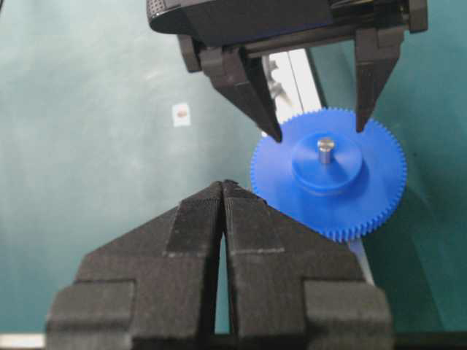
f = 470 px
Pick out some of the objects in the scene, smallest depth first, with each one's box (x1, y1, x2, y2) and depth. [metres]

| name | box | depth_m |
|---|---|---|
| silver metal pin | [317, 137, 335, 164] | 0.352 |
| blue plastic gear | [250, 109, 406, 242] | 0.357 |
| white metal bar | [272, 49, 374, 284] | 0.474 |

